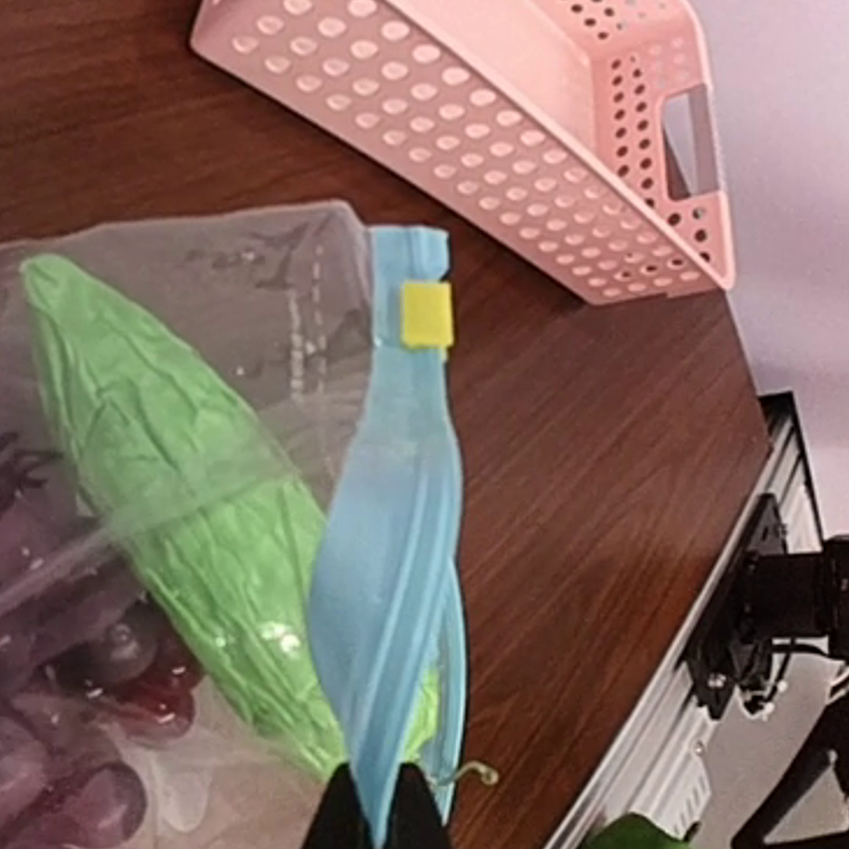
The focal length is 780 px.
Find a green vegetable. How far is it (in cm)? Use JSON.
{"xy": [217, 519], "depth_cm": 15.4}
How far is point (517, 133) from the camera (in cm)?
28.2
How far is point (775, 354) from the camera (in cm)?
63.3
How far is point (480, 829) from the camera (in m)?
0.308
